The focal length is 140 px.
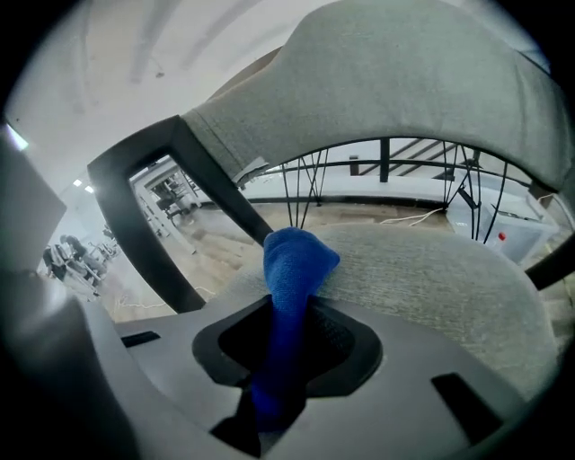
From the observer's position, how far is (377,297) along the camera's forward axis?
0.302 ft

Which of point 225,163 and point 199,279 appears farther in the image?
point 199,279

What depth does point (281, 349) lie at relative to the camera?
0.255 feet

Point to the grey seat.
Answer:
(431, 279)

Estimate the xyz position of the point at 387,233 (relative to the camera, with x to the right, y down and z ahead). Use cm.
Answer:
(11.8, 0.4, 14.2)

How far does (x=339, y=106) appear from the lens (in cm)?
14.3

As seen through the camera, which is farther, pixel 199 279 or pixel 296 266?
pixel 199 279

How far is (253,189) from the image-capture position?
1.444 meters

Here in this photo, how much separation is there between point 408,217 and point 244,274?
0.896 m

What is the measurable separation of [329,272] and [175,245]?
1.778m

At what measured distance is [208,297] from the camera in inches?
25.86

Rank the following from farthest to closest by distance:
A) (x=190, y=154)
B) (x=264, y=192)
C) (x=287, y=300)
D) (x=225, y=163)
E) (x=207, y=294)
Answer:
(x=264, y=192) > (x=207, y=294) > (x=225, y=163) > (x=190, y=154) > (x=287, y=300)

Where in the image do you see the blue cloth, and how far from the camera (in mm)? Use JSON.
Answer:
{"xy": [292, 269], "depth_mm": 96}

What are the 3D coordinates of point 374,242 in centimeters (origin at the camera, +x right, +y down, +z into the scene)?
(9.6, 1.3, 13.8)

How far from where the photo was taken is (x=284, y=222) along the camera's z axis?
969mm

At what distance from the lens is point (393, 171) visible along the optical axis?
5.547ft

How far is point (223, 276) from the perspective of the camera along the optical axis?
2.463 feet

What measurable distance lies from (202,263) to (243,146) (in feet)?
3.325

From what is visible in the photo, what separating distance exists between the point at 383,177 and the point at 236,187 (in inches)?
38.10
